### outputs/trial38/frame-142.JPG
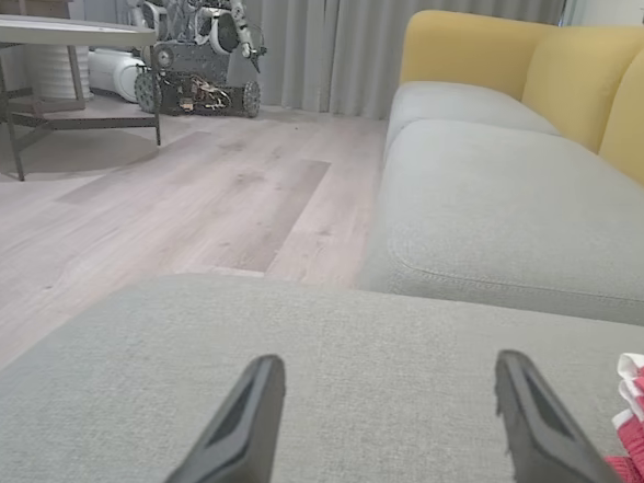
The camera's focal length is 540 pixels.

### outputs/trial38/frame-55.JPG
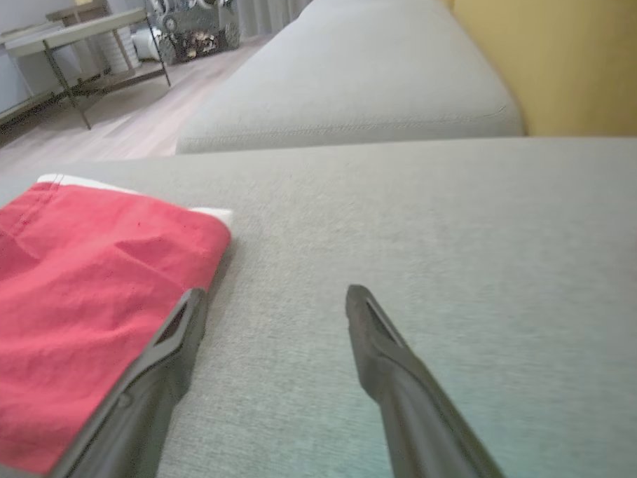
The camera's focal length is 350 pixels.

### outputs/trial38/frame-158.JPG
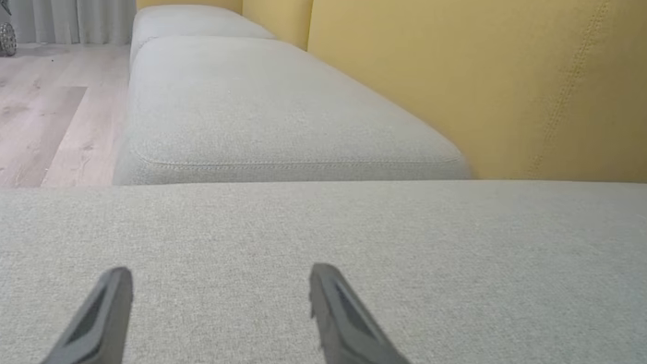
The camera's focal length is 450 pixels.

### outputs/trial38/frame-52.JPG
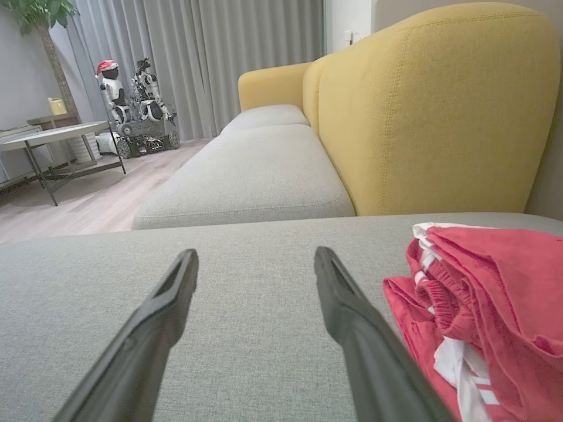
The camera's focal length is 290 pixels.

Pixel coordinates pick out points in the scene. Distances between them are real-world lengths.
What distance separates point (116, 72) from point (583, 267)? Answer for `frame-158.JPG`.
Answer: ~2.62 meters
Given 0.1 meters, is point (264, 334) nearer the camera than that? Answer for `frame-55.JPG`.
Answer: no
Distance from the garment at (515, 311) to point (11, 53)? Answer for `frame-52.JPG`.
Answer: ~3.78 meters
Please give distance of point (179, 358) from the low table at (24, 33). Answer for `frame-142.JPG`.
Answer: ~1.81 meters
